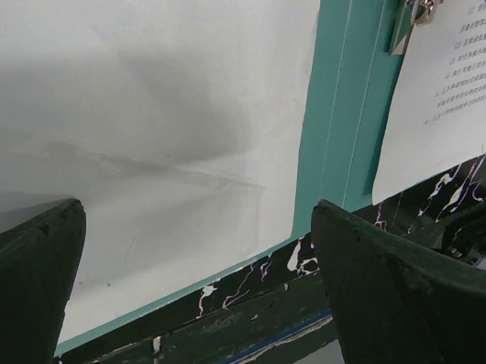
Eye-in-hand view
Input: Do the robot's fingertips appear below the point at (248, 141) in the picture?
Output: Yes.
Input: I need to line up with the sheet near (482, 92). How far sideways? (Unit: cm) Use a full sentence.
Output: Relative to the jaws, the side-to-side position of the sheet near (482, 92) is 18.4 cm right.
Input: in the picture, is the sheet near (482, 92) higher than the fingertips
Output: Yes.
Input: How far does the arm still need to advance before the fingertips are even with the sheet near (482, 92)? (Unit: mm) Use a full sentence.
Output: The along-axis distance from the fingertips to the sheet near (482, 92) works out to 114 mm.
